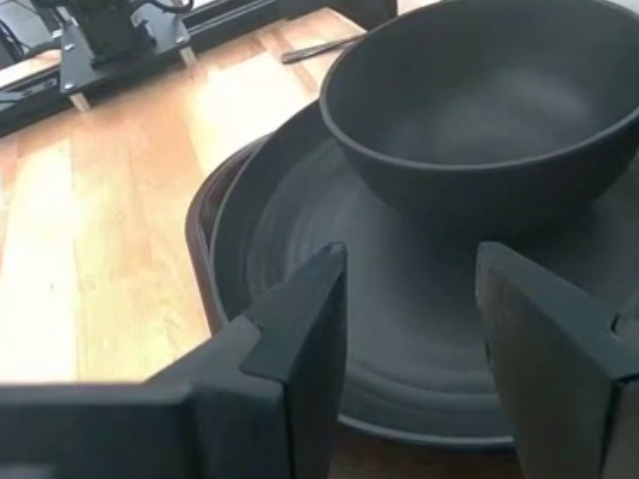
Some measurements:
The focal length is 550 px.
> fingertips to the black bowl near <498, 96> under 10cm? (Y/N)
N
